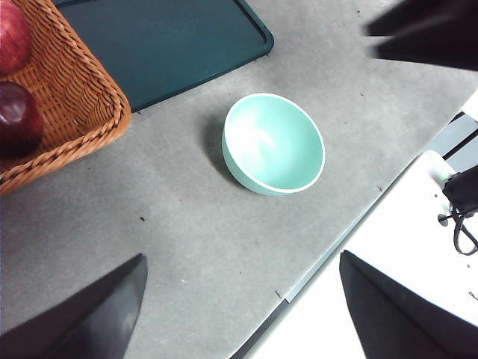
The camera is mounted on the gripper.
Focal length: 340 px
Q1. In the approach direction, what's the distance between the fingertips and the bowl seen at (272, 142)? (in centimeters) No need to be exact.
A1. 32

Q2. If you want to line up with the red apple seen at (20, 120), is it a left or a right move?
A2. left

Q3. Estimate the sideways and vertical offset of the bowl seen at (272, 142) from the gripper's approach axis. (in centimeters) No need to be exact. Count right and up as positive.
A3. (4, -4)

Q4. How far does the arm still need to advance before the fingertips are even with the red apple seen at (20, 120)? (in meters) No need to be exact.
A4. 0.17

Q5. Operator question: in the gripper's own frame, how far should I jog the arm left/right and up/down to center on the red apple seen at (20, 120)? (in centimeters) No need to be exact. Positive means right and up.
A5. (-18, 2)

